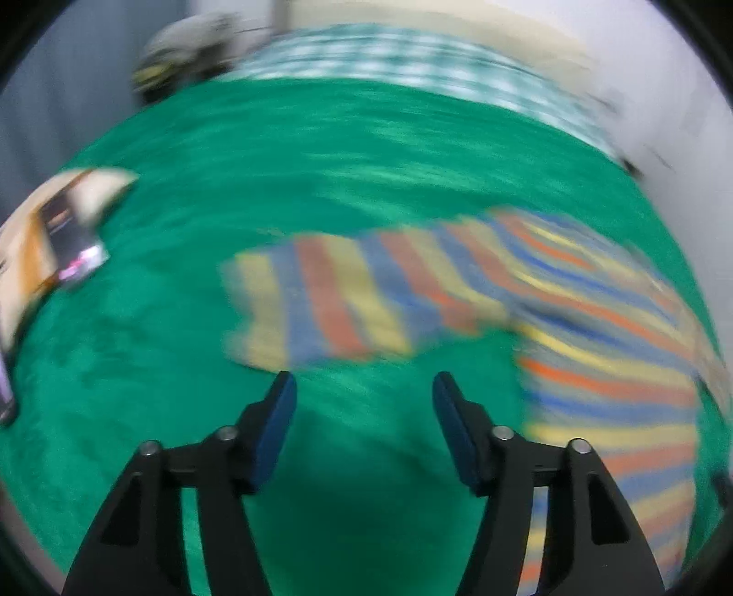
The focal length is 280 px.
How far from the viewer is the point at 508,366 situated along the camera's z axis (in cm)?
17.9

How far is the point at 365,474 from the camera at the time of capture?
13.8 cm

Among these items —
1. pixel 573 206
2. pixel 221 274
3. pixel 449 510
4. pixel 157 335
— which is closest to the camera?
pixel 449 510

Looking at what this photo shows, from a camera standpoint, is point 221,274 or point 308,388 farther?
point 221,274

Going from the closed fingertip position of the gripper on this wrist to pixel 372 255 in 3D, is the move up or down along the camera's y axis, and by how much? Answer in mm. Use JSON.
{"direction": "up", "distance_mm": 73}

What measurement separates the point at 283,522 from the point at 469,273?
220 millimetres

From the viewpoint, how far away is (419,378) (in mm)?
172

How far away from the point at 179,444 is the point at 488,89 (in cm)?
116.0

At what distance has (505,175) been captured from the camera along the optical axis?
0.33 m

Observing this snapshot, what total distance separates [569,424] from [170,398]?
278 mm

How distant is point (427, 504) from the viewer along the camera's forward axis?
0.13m

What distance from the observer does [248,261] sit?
0.686 ft

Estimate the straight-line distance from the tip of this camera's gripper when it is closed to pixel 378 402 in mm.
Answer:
40

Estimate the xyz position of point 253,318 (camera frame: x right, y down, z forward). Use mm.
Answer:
(-73, 9, 183)

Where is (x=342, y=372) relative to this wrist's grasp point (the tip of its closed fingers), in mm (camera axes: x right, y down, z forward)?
(-11, 7, 40)

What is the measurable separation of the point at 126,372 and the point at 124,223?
199 millimetres

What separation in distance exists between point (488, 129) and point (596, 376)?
506 millimetres

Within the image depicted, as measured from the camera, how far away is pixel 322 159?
30.8 centimetres

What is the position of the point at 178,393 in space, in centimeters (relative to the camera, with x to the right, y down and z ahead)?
(-11.9, 5.8, 15.1)

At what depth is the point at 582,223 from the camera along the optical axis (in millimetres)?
288

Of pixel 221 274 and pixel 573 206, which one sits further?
pixel 573 206

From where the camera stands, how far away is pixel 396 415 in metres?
0.16

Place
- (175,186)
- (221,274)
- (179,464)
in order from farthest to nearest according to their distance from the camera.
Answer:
(175,186) → (221,274) → (179,464)

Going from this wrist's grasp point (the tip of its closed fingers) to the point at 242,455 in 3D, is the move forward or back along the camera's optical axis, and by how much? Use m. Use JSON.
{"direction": "back", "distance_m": 0.063}

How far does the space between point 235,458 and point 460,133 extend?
533 mm

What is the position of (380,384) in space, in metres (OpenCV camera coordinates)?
(0.011, 0.049, 0.168)

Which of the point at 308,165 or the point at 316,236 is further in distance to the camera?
the point at 308,165
